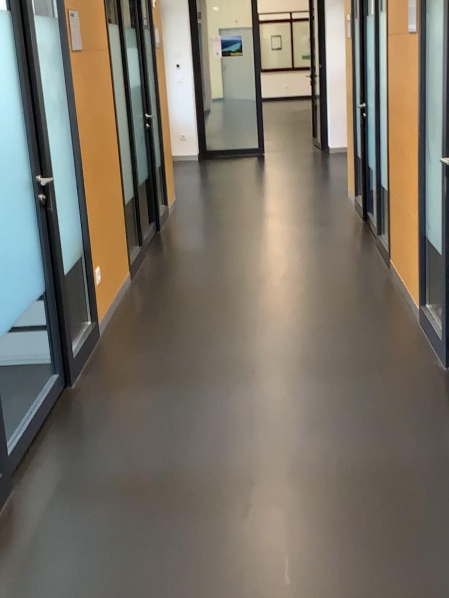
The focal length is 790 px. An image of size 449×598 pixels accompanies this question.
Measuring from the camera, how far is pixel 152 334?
4481 millimetres

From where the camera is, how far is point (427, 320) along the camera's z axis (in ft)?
13.5

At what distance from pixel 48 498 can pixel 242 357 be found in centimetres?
140

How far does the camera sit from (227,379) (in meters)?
3.82

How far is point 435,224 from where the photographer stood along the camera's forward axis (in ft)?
12.2

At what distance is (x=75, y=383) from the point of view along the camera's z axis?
12.8 ft

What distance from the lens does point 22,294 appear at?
3285mm

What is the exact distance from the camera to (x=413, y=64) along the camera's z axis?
418 cm

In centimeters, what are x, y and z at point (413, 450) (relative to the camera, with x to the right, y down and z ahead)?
(72, 58, 307)

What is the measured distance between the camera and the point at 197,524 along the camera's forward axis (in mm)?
2727

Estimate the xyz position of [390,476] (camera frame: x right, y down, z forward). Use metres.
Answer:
(0.60, 0.64, 2.91)

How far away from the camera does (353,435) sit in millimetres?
3214

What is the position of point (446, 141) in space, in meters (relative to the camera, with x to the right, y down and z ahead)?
(1.00, -0.71, 3.49)
